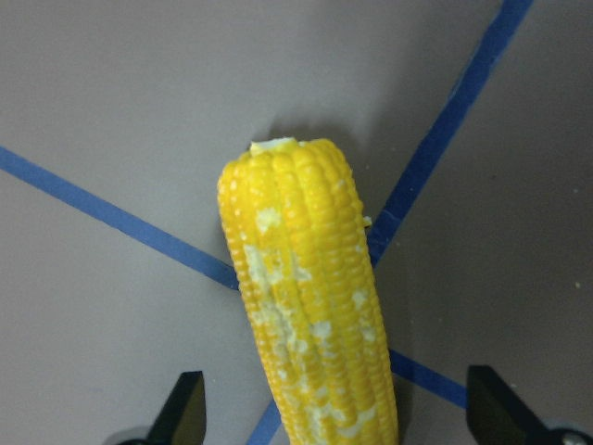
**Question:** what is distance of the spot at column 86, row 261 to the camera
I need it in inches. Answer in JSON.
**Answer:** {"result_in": 8.0}

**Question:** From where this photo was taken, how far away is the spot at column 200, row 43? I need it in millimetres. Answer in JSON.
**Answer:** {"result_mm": 172}

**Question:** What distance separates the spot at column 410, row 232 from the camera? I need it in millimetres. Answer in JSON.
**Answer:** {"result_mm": 182}

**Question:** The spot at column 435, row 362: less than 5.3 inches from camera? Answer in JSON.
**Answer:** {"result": false}

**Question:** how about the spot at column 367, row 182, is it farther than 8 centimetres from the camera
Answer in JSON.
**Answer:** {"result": true}

